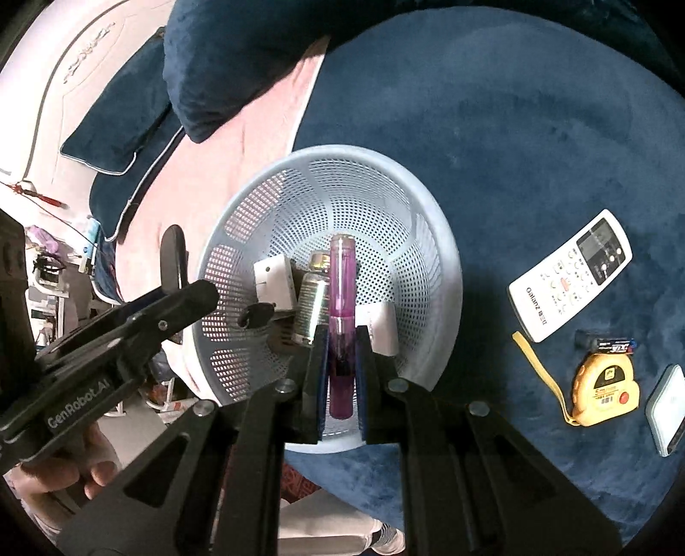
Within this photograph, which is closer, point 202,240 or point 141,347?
point 141,347

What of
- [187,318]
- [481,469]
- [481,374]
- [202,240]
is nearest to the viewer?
[481,469]

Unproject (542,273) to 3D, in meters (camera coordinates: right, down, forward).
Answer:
(0.162, 0.000, 0.165)

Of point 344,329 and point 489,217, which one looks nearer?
point 344,329

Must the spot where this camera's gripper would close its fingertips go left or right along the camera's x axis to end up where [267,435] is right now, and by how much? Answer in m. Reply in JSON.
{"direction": "left", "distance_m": 0.020}

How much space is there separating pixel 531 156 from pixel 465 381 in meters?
0.224

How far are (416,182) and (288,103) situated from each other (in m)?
0.327

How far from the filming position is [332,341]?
111mm

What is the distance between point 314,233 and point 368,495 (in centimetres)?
28.9

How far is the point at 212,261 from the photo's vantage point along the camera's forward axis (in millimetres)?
264

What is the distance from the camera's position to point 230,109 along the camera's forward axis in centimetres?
42.3

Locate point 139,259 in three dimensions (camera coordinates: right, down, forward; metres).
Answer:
(-0.452, -0.033, 0.469)

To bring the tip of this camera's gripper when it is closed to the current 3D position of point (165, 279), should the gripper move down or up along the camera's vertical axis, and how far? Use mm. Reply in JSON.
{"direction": "up", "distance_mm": 33}

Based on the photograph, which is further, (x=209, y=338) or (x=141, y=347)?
(x=209, y=338)

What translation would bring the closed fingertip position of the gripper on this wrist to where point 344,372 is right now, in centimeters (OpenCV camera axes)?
(0.1, 0.6, -2.0)

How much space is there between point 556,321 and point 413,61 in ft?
1.233

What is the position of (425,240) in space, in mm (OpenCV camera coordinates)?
(62, -24, 182)

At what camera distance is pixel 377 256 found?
246 millimetres

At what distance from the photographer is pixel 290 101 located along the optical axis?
36.3cm

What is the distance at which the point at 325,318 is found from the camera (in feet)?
0.702

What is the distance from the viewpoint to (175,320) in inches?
4.15

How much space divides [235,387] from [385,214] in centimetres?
22.0

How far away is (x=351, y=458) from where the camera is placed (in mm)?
211

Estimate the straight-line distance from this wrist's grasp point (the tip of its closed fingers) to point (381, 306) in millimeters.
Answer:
87

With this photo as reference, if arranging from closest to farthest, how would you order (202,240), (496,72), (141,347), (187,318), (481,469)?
(481,469)
(141,347)
(187,318)
(496,72)
(202,240)

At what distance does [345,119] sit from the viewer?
0.306 meters

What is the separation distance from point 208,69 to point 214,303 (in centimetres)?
45.4
